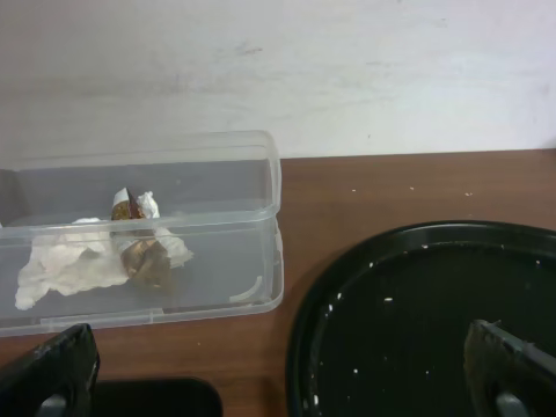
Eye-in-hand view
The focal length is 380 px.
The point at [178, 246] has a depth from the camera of 29.0 cm.
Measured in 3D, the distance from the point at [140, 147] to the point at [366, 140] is 36.9 cm.
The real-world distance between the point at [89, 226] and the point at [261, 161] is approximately 22.0 cm.
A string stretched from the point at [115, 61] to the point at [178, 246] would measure 39.6 cm.
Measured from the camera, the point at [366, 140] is 61.1 cm away.
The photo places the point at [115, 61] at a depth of 55.5 cm.
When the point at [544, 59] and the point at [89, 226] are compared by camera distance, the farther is the point at [544, 59].
